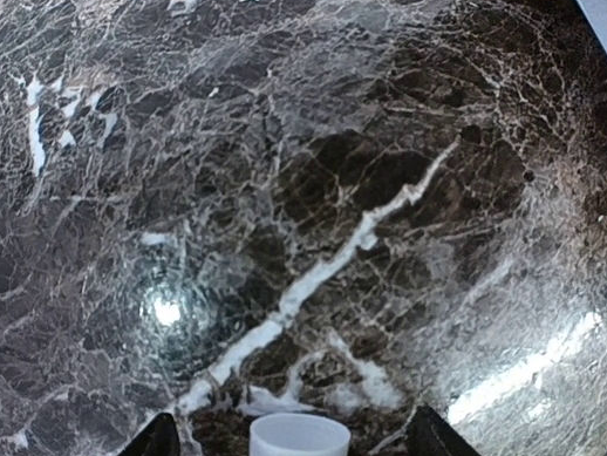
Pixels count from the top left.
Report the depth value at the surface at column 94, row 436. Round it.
4 in
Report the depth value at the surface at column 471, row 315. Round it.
4 in
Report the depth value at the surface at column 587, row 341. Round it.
4 in
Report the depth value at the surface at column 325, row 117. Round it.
4 in
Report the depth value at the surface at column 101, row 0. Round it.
5 in
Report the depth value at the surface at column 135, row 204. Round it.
4 in
